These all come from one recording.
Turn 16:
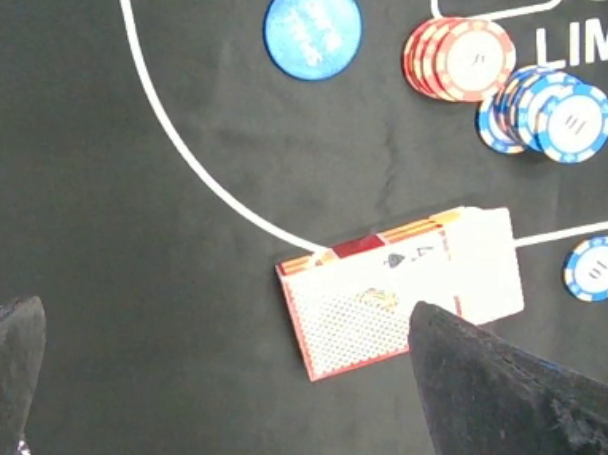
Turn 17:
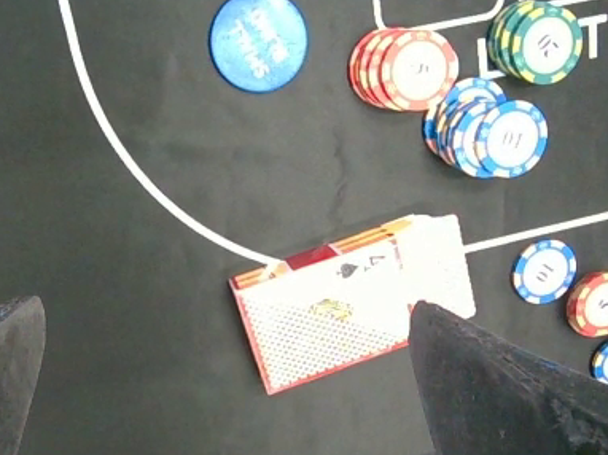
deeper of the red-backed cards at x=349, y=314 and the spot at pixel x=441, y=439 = The red-backed cards at x=349, y=314
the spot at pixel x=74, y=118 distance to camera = 298 mm
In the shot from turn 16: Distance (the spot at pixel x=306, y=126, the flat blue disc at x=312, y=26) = 50 mm
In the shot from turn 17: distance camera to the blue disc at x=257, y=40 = 309 mm
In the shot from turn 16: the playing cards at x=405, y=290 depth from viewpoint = 343 mm
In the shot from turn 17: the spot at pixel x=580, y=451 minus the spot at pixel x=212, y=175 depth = -242 mm
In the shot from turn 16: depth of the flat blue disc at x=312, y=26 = 313 mm
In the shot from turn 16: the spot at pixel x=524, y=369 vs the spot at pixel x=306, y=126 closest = The spot at pixel x=524, y=369
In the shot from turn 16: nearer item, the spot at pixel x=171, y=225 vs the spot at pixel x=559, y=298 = The spot at pixel x=171, y=225
